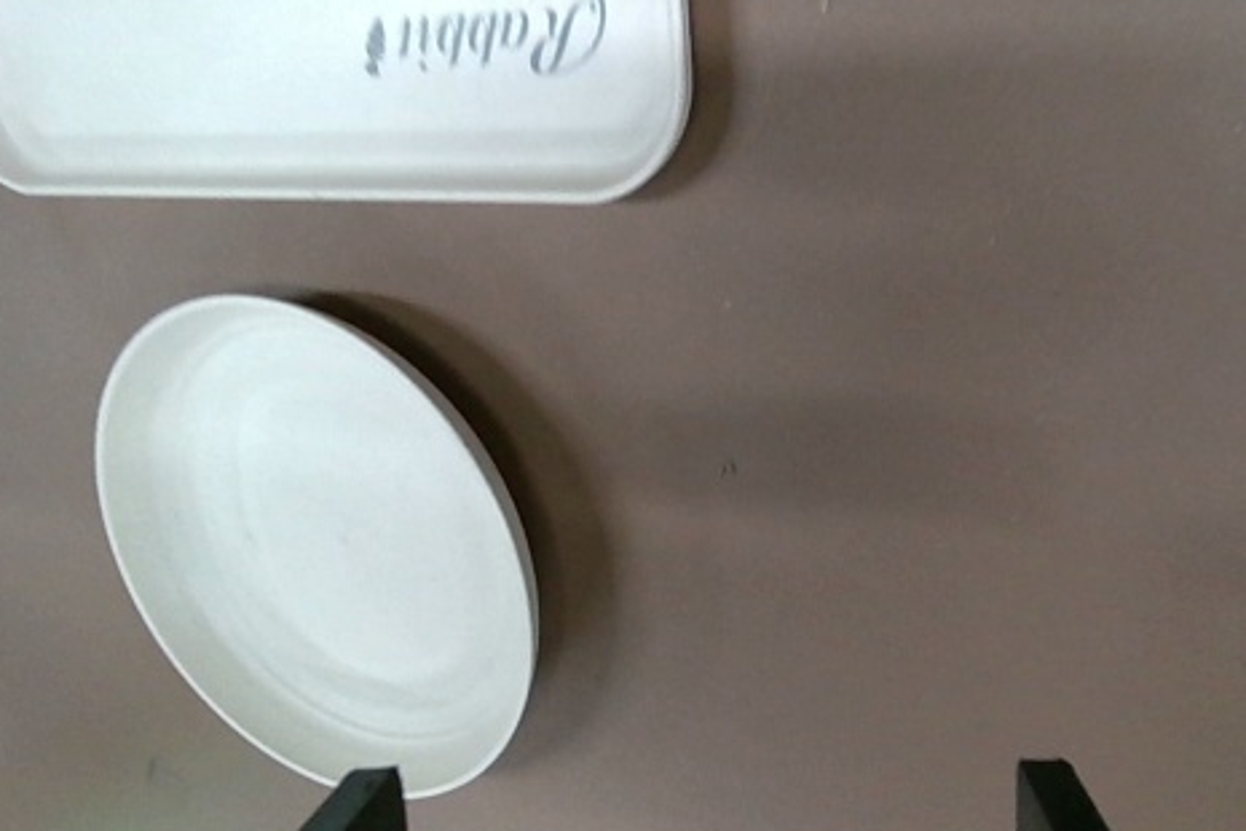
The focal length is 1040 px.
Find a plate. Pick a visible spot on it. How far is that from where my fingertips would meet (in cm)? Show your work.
Where the fingertips would meet: pixel (712, 781), depth ≈ 16.4 cm
Plate: pixel (320, 534), depth ≈ 40.4 cm
Ahead = object depth - fingertip depth = 40.4 - 16.4 = 24.0 cm
Right of the fingertips ≈ -16.9 cm
Down from the fingertips ≈ -0.8 cm
Straight-line distance = √(ahead² + right² + down²) = √(24.0² + (-16.9)² + (-0.8)²) = 29.4 cm
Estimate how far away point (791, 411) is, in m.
0.311
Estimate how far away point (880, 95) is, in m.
0.271
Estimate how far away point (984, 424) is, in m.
0.289
